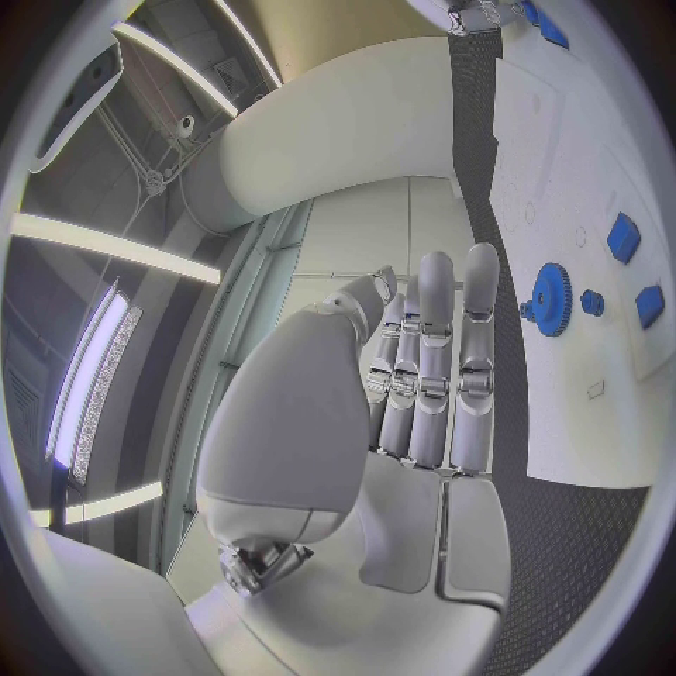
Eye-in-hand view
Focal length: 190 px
Please report the distance between the lens and the spot at (326, 237).
(1) 9.9 feet
(2) 4.7 feet
(3) 43.6 feet
(4) 20.8 feet
2
What's the distance to the spot at (264, 233) from the camera position?
(1) 15.0 feet
(2) 3.1 feet
(3) 6.8 feet
3
Is it the case that the spot at (227, 206) lies farther from the camera than the spot at (493, 210)?
(1) No
(2) Yes
2
Which one's further back, the spot at (203, 375) or the spot at (407, 209)?
(1) the spot at (203, 375)
(2) the spot at (407, 209)
1
In this picture, how far from the camera is the spot at (283, 227)?
(1) 3.7 feet
(2) 7.3 feet
2
Measure how far the spot at (227, 206) and the spot at (283, 227) are from each other.
(1) 1.7 feet
(2) 2.6 feet
(3) 3.9 feet
(4) 1.1 feet
2
How far is the spot at (326, 237) away from the spot at (407, 209)?
(1) 2.2 feet
(2) 1.3 feet
(3) 0.4 feet
(4) 0.7 feet
1
